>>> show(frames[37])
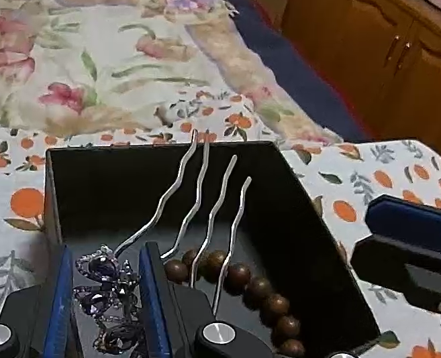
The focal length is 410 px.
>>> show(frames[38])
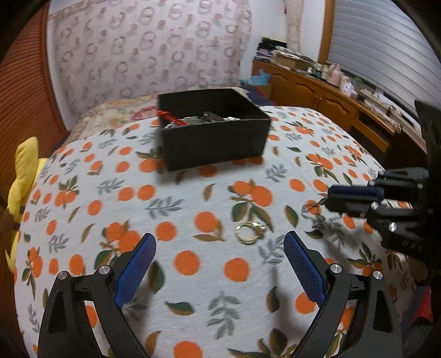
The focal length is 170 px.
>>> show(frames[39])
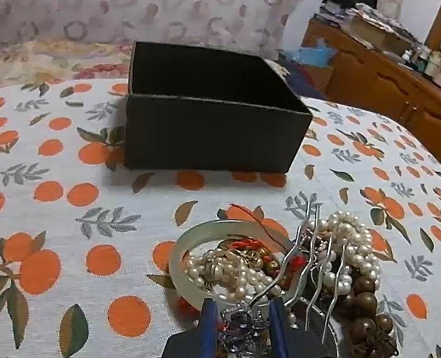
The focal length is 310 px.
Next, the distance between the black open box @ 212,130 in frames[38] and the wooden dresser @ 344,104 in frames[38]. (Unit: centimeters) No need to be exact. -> 138 cm
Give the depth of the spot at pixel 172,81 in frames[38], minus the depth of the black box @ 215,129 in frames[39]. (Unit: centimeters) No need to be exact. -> 143 cm
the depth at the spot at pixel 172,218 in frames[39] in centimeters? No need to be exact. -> 19 cm
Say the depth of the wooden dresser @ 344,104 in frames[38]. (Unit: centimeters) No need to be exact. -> 94 cm
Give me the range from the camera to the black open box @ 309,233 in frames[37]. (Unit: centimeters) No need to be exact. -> 21 cm
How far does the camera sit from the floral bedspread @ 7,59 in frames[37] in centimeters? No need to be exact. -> 78 cm
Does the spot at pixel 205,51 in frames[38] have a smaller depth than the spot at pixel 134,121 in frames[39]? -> no
